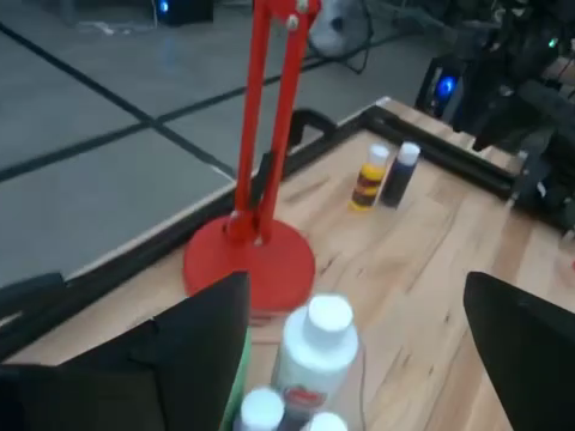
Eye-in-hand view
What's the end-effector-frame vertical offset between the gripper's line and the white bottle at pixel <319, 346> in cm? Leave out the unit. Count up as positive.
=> -9.7
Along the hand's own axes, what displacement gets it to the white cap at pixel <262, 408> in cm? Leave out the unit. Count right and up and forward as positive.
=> -5.3, -13.9, +9.0
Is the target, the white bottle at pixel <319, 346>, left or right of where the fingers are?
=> left
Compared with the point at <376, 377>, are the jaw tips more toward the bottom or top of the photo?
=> top
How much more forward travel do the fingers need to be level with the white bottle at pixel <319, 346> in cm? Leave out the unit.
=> 9.7
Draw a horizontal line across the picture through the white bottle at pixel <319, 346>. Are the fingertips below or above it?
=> above
